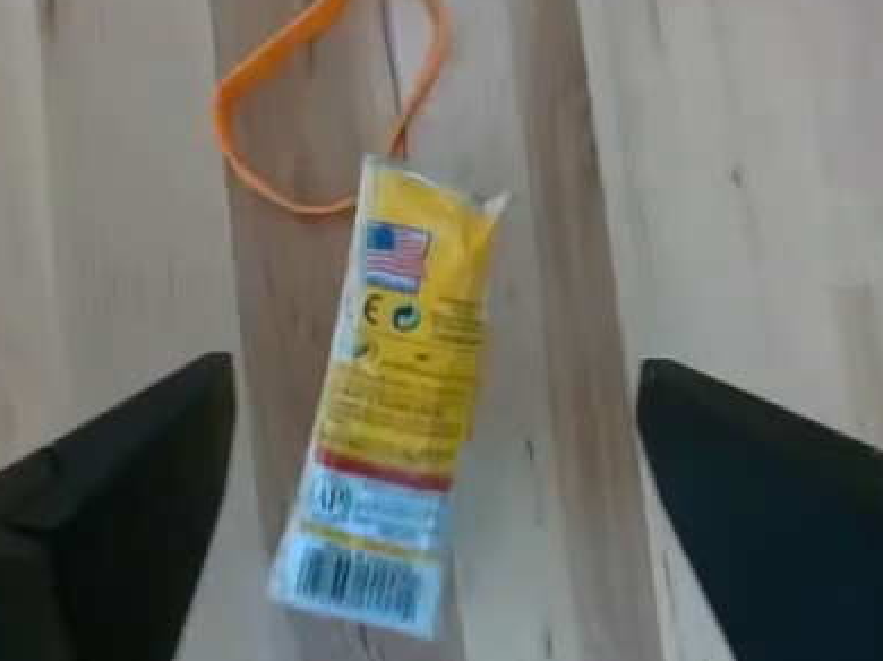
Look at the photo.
What would a ruler say the yellow packet is, lengthwise in centimetres? Digits only.
Answer: 9.1
Can I get the width of the yellow packet in centimetres? Digits only.
Answer: 3.1
Find the distance between the yellow packet and the camera. Report lengths in centimetres. Digits only.
Answer: 15.0
